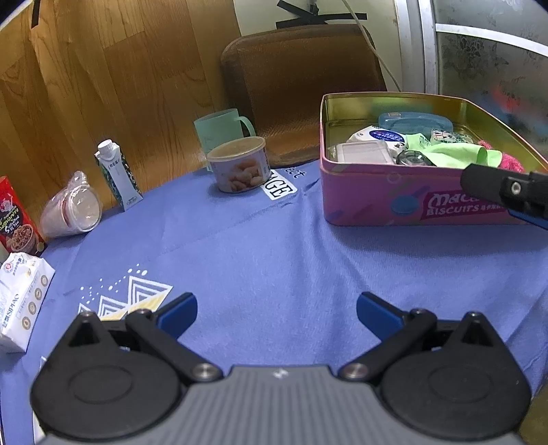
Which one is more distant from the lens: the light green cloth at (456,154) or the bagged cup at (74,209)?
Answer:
The bagged cup
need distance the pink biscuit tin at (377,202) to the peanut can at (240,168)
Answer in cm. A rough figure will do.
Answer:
Roughly 18cm
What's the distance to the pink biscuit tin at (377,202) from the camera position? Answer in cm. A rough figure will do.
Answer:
Roughly 22cm
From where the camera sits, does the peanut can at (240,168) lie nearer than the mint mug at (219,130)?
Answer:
Yes
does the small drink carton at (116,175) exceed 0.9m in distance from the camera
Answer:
No
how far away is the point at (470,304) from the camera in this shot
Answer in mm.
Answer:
Roughly 156mm
